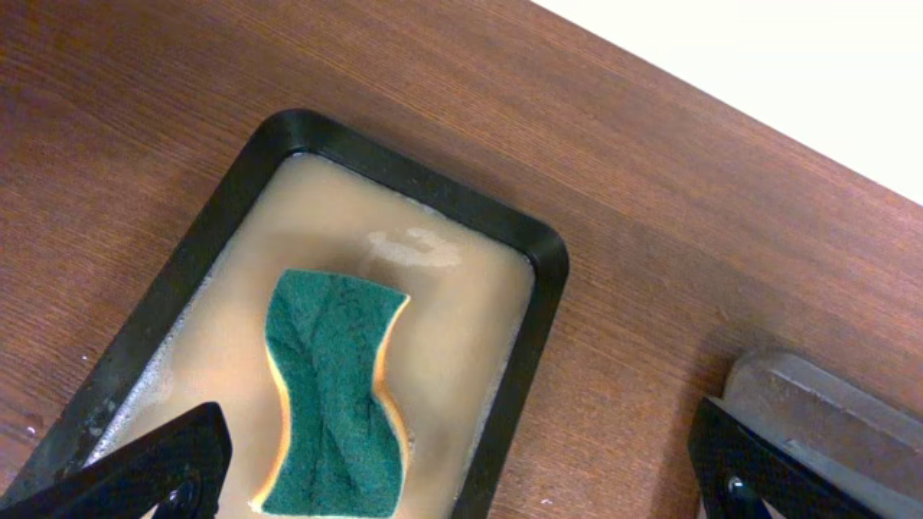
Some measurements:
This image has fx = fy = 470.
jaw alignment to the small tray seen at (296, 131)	10 cm left / 2 cm up
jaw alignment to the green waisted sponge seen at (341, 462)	6 cm left / 11 cm down
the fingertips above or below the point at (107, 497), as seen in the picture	above
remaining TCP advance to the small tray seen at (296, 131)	21 cm
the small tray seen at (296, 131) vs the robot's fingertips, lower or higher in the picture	higher
